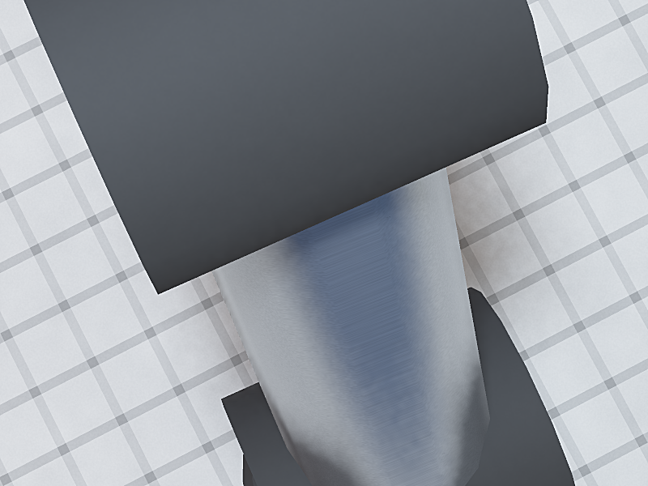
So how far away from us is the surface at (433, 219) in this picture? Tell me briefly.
About 48.1 centimetres from the camera.
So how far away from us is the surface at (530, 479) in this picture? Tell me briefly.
About 62.5 centimetres from the camera.
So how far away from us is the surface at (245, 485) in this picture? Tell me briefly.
About 76.1 centimetres from the camera.
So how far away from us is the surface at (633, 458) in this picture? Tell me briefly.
About 79.5 centimetres from the camera.
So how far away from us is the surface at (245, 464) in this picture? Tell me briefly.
About 76.2 centimetres from the camera.
